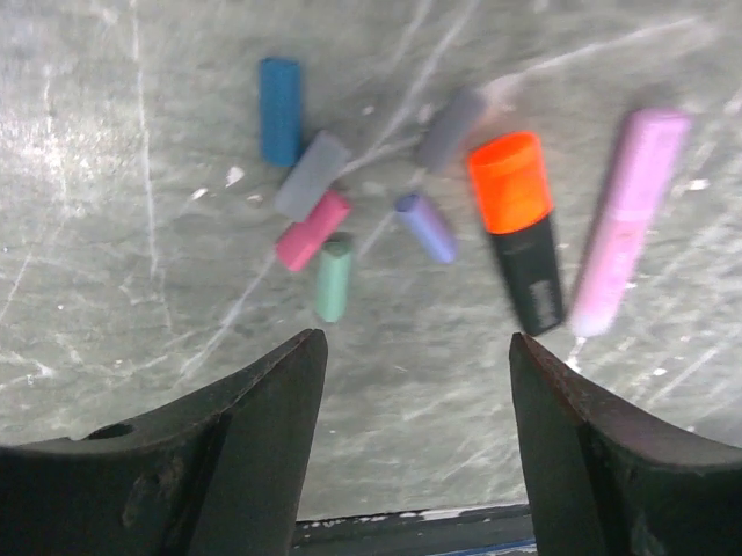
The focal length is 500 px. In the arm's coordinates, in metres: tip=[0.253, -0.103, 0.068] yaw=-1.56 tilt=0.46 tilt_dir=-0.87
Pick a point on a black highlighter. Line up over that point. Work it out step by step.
Black highlighter: pixel (535, 271)
Going straight down, the gripper lands at: (368, 241)
Gap right in the image ≈ 0.067 m
Gap up in the image ≈ -0.020 m
Image right, in the arm's axes = (cos(yaw), sin(yaw)) = (cos(-1.56), sin(-1.56)) = (0.011, -1.000)
Image up, in the arm's axes = (-sin(yaw), cos(yaw)) = (1.000, 0.011)
Move = gap right × image right + gap up × image up = 0.067 × (0.011, -1.000) + (-0.020) × (1.000, 0.011) = (-0.019, -0.067) m
Goal = tip + move = (0.253, -0.103) + (-0.019, -0.067) = (0.234, -0.170) m
Length of the move = √((-0.019)² + (-0.067)²) = 0.070 m
Lined up already (within 0.02 m)? 0.070 ≥ 0.02, so no
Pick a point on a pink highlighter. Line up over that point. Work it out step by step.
Pink highlighter: pixel (630, 218)
Going straight down, the gripper lands at: (368, 241)
Gap right in the image ≈ 0.108 m
Gap up in the image ≈ 0.001 m
Image right, in the arm's axes = (cos(yaw), sin(yaw)) = (cos(-1.56), sin(-1.56)) = (0.011, -1.000)
Image up, in the arm's axes = (-sin(yaw), cos(yaw)) = (1.000, 0.011)
Move = gap right × image right + gap up × image up = 0.108 × (0.011, -1.000) + 0.001 × (1.000, 0.011) = (0.002, -0.108) m
Goal = tip + move = (0.253, -0.103) + (0.002, -0.108) = (0.255, -0.211) m
Length of the move = √(0.002² + (-0.108)²) = 0.108 m
Lined up already (within 0.02 m)? 0.108 ≥ 0.02, so no
